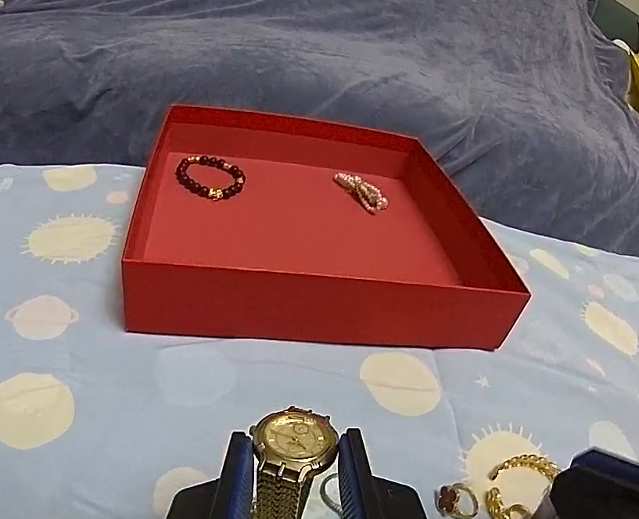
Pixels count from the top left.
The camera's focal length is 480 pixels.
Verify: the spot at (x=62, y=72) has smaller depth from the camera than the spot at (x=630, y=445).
No.

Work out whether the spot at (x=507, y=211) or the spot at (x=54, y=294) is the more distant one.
The spot at (x=507, y=211).

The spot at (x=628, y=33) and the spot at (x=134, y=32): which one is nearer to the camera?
The spot at (x=134, y=32).

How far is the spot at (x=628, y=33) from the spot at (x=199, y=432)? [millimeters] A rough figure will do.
1942 millimetres.

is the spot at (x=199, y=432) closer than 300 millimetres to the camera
Yes.

